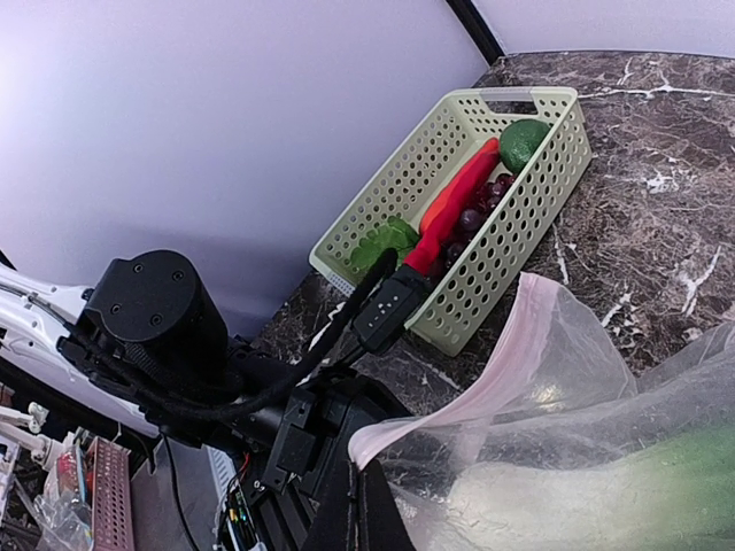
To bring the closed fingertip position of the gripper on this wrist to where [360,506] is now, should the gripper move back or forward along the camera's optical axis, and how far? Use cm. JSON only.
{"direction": "back", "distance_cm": 2.1}

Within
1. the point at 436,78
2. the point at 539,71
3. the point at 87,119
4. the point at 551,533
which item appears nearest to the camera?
the point at 551,533

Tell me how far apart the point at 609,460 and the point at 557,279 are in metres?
0.171

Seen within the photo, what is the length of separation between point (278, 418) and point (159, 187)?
0.439 metres

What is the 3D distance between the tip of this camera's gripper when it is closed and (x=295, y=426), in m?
0.106

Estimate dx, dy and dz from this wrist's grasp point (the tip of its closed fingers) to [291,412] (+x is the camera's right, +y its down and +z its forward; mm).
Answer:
(-34, 18, 100)

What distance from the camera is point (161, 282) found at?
0.183 metres

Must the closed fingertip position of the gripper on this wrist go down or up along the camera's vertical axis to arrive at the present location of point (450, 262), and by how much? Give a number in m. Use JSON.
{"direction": "up", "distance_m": 0.065}

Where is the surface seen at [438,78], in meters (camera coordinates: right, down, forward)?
(0.148, -0.360, 0.646)

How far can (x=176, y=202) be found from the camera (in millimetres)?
530

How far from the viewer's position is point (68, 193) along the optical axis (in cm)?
45.2

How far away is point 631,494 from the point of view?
0.583ft

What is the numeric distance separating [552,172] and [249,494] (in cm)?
47.4

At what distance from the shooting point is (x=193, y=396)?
212mm

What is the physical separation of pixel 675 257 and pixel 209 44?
2.014 ft

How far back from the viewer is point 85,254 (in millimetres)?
490

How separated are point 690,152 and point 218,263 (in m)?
0.636

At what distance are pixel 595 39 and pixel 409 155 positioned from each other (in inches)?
14.72

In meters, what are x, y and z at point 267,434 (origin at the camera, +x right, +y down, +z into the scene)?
(-0.053, 0.094, 0.217)

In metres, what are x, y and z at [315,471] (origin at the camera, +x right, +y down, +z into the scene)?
(-0.023, 0.107, 0.197)

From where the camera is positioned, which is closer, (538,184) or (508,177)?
(538,184)

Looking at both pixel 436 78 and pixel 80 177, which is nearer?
pixel 80 177

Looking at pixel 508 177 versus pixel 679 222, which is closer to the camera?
pixel 679 222

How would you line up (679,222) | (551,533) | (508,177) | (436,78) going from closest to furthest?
(551,533), (679,222), (508,177), (436,78)

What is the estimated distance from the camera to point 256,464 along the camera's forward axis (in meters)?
0.421

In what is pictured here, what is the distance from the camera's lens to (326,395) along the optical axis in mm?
202

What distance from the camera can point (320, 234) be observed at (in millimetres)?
648
